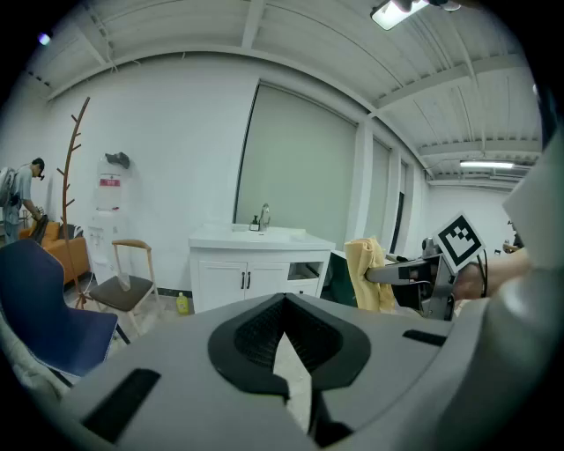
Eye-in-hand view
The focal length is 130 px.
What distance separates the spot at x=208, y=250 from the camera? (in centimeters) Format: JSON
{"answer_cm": 70.5}
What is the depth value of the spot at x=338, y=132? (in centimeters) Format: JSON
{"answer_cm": 158.4}
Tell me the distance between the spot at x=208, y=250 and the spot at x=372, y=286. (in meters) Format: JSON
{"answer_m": 0.775}
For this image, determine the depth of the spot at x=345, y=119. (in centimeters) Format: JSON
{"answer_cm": 159.1}
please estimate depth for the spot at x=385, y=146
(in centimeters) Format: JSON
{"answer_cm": 193.8}
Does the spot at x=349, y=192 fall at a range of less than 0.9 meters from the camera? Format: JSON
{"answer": false}
